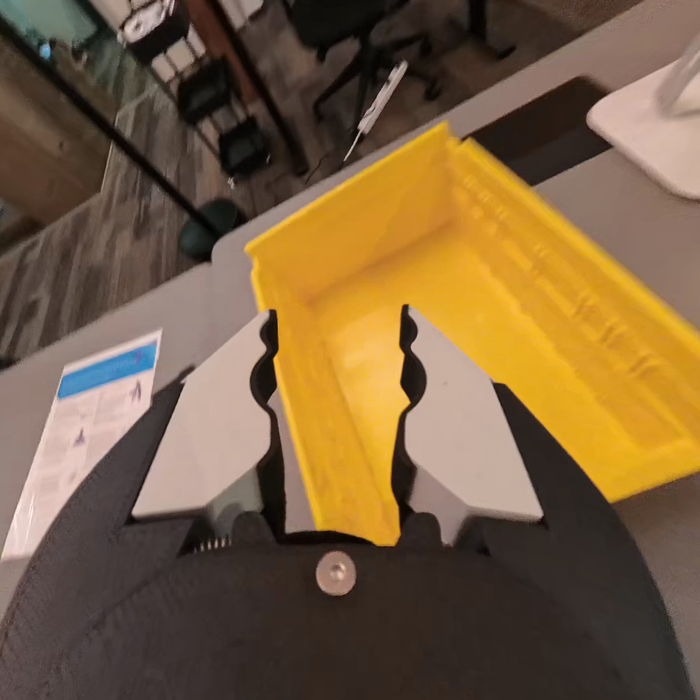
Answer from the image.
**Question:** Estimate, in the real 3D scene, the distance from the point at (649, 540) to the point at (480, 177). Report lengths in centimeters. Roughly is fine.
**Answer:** approximately 28 cm

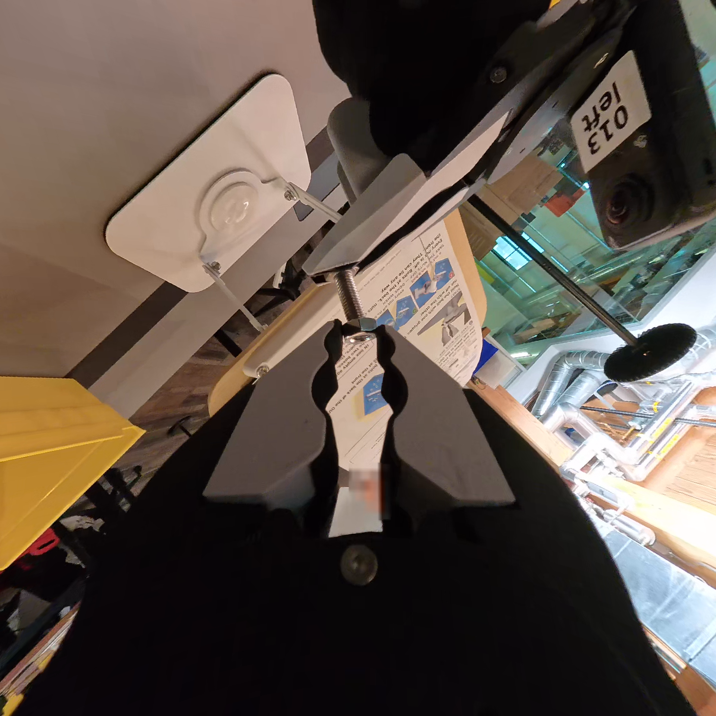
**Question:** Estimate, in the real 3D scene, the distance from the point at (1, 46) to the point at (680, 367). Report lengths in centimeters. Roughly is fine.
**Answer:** approximately 365 cm

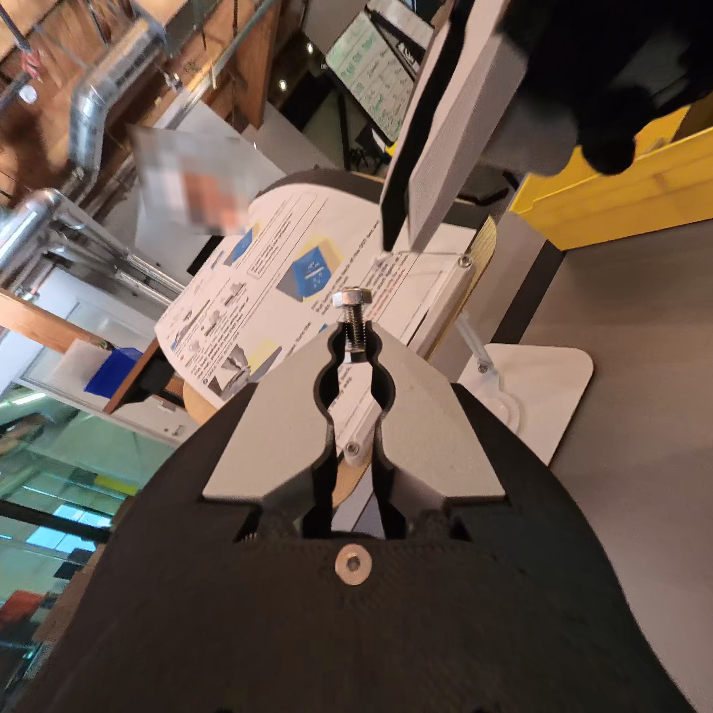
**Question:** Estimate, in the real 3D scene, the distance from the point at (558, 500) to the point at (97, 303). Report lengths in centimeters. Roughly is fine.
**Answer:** approximately 417 cm

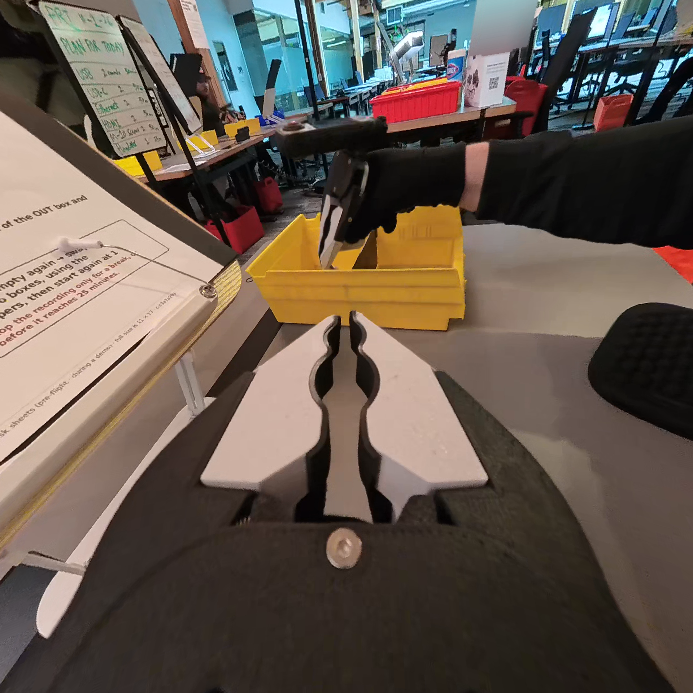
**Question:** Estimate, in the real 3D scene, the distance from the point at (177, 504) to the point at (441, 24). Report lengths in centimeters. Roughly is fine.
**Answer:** approximately 753 cm

